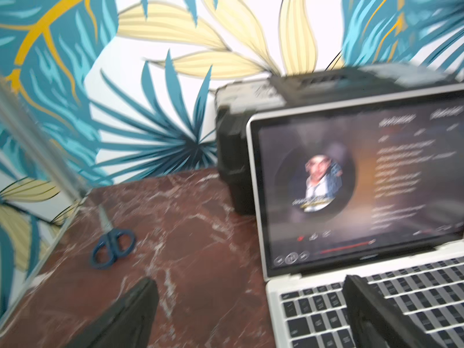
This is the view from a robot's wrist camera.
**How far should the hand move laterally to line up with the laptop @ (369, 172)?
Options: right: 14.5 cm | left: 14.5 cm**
right: 14.5 cm

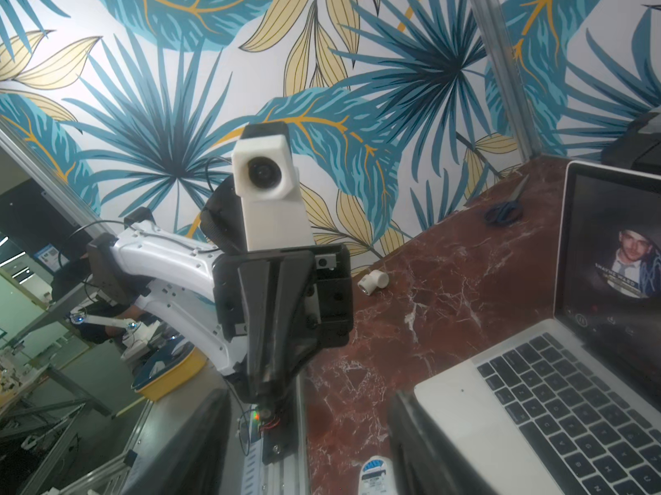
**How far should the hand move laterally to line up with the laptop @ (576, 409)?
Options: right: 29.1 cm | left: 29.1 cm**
right: 29.1 cm

